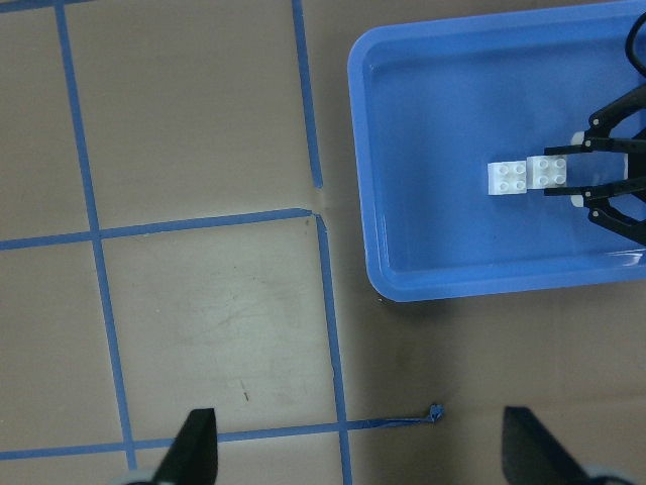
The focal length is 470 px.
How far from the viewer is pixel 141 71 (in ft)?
1.56

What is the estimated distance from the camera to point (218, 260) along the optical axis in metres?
0.50

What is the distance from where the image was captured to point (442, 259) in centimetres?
49.2

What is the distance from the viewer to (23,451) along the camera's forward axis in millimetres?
525

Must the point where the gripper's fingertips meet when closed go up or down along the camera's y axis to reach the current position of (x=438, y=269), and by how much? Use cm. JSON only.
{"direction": "up", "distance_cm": 3.1}

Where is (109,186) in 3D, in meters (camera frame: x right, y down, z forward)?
(-0.226, -0.061, 0.491)

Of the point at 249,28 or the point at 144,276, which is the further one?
the point at 144,276

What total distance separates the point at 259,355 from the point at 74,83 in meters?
0.34

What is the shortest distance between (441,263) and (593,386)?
0.21 meters

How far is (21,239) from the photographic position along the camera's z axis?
1.636ft

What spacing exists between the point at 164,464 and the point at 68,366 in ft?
1.56

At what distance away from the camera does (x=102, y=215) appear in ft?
1.62

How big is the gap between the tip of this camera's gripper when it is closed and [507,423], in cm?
4.6

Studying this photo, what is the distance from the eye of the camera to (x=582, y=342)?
0.50 metres

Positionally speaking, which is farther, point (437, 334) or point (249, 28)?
point (437, 334)

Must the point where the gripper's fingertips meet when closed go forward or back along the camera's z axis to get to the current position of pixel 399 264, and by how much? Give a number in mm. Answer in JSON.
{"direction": "forward", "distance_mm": 333}

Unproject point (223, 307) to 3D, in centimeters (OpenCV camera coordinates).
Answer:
(-11.0, 6.8, 50.3)

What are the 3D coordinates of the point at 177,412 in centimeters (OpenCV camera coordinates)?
(-16.4, 18.6, 51.7)

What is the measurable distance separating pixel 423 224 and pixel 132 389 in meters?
0.36

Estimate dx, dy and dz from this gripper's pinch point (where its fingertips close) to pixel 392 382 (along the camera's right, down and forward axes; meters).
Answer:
(0.060, 0.093, 0.349)

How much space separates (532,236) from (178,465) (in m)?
0.46

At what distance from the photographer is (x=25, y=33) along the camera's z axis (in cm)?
47.5

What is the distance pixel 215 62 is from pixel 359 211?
8.32 inches

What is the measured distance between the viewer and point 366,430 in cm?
51.6
